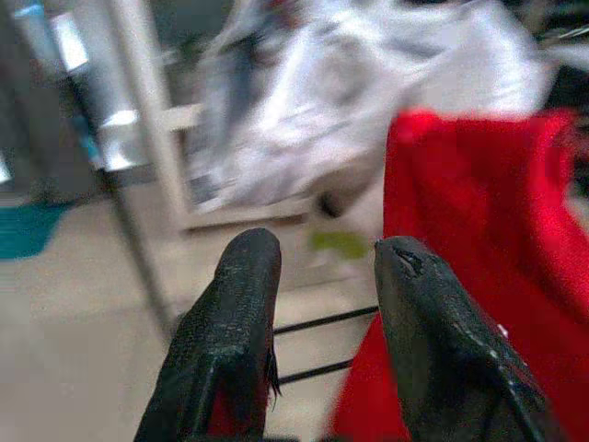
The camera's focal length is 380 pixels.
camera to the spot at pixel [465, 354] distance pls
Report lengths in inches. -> Depth: 2.3 inches.
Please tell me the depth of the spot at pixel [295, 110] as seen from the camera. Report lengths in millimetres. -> 473 millimetres, roughly.
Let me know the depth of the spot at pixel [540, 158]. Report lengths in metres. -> The camera is 0.212 metres from the spot at pixel [540, 158].
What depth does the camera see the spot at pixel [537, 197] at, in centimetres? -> I'd estimate 21.3 centimetres.
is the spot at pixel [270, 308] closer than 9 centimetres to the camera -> yep
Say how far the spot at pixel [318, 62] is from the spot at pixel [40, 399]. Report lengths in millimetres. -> They're about 962 millimetres apart.
